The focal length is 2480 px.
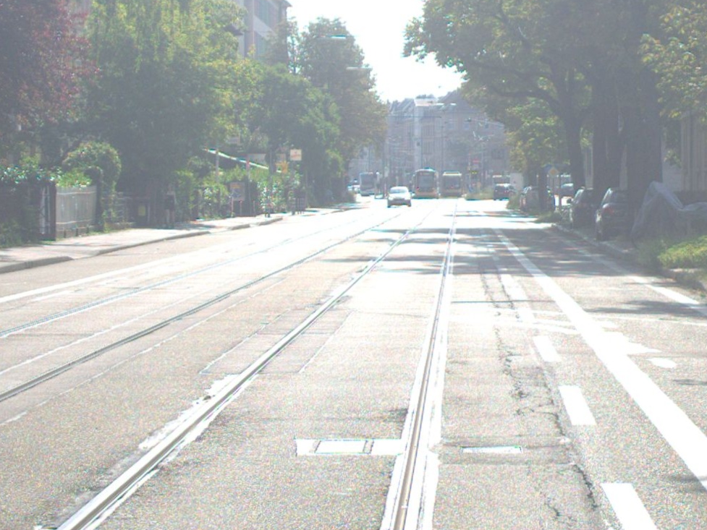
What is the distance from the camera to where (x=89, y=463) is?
1474cm

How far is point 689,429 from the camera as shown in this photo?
16.8m

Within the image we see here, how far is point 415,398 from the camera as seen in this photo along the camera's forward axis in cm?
1935

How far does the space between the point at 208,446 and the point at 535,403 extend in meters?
3.76

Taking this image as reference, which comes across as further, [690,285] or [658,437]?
[690,285]

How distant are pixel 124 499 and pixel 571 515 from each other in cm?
243

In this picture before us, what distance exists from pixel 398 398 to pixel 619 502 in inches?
252

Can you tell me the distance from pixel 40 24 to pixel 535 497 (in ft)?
141

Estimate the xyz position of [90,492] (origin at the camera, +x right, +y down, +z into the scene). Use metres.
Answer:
(-1.40, 1.20, 13.30)

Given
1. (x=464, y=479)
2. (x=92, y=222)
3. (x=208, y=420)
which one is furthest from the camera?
(x=92, y=222)

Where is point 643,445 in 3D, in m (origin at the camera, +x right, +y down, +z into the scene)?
(1.82, 1.13, 15.55)

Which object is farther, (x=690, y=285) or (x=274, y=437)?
(x=690, y=285)

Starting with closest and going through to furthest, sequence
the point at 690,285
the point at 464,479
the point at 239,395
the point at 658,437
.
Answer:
1. the point at 464,479
2. the point at 658,437
3. the point at 239,395
4. the point at 690,285

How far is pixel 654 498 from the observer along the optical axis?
12929mm

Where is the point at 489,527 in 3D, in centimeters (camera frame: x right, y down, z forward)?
(65, 124, 1181)

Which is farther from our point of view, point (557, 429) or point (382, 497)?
point (557, 429)

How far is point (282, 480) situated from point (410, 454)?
177 centimetres

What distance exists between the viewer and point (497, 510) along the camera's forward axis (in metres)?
12.4

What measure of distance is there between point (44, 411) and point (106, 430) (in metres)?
1.65

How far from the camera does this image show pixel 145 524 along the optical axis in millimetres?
11874

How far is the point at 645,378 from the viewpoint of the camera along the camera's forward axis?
2129cm

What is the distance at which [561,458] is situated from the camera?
1488 centimetres

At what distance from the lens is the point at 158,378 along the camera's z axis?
70.0 ft
